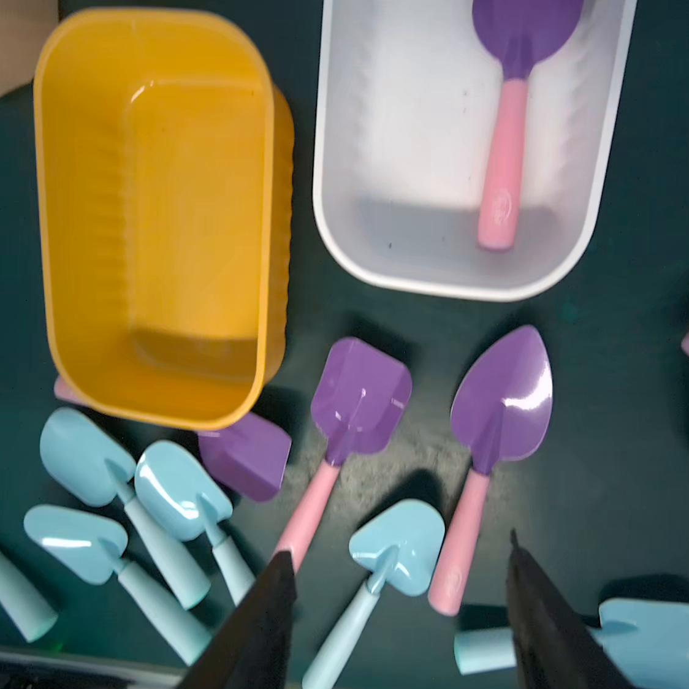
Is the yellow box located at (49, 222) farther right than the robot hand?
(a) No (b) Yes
(a) No
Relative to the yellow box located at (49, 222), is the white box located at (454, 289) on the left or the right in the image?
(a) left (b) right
(b) right
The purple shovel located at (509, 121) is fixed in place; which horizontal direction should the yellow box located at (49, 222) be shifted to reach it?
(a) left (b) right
(b) right
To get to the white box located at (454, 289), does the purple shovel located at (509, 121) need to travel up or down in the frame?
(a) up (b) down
(b) down
